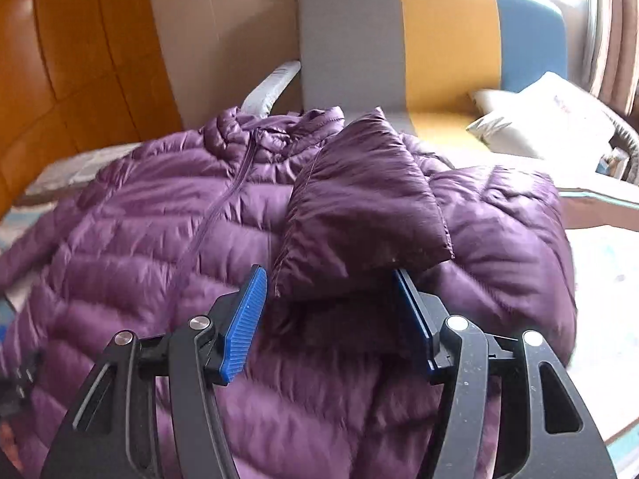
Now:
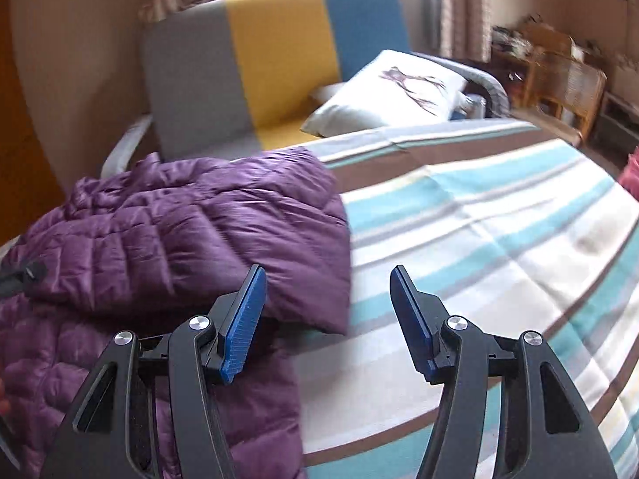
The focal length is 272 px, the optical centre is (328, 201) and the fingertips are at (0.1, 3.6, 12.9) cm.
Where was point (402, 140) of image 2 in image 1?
[586, 188]
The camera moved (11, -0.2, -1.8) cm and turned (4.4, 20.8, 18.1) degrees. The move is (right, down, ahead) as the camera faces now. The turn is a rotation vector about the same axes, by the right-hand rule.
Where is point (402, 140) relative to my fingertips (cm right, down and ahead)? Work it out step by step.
Same point in image 1: (586, 188)
Lens distortion: too large to triangulate
Depth by eye ≈ 34.7 cm
Right of the camera ≈ 10.0 cm
Down from the camera ≈ -8.1 cm
Offset = (right, down, depth) − fingertips = (10.0, -8.1, 34.7) − (0.1, 3.6, 12.9) = (9.9, -11.7, 21.8) cm
Between the fingers? no
